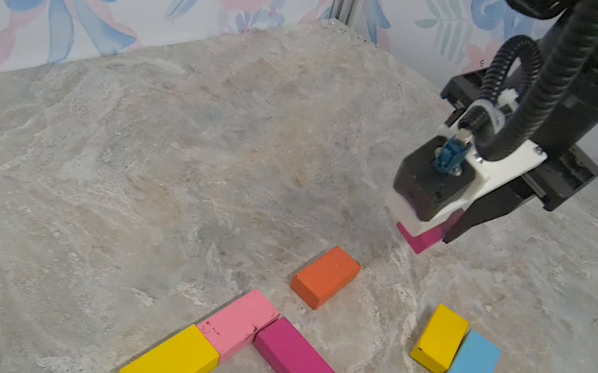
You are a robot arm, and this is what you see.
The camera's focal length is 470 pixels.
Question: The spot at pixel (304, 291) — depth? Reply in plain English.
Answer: 38 centimeters or so.

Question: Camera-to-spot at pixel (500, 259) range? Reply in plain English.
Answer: Depth: 49 centimeters.

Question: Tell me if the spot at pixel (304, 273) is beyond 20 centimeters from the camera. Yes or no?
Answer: yes

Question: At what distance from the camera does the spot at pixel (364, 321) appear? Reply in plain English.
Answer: 38 centimeters or so.

